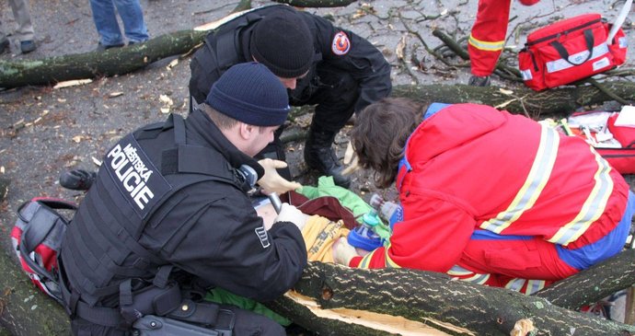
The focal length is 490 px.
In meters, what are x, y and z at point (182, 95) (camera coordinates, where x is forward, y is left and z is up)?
(4.62, 1.28, 0.69)

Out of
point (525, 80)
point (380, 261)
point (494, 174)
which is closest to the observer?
point (494, 174)

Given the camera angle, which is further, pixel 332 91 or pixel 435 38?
pixel 435 38

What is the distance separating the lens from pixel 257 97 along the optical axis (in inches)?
76.0

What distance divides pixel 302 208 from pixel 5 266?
1694 millimetres

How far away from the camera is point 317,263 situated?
2.12 metres

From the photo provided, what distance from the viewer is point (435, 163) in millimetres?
1988

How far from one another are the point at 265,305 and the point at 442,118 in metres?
1.18

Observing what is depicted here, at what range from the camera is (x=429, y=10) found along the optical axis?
5520 millimetres

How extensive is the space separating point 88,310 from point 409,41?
4.07 m

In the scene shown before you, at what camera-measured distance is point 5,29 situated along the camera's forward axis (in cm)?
602

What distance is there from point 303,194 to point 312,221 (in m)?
0.52

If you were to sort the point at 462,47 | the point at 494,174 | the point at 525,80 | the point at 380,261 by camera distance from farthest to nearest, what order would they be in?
the point at 462,47 → the point at 525,80 → the point at 380,261 → the point at 494,174

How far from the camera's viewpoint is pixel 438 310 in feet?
6.15

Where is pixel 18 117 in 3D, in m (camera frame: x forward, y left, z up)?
(4.45, 2.72, 0.46)

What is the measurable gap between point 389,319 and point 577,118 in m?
2.50

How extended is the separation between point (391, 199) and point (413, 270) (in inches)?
62.3

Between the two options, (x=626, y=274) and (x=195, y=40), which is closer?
(x=626, y=274)

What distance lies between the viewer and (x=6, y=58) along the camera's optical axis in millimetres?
5418

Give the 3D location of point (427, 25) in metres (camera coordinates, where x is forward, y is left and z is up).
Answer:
(5.26, -1.19, 1.54)

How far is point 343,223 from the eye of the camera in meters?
2.97

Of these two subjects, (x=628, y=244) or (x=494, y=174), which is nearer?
(x=494, y=174)

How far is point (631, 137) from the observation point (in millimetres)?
3285
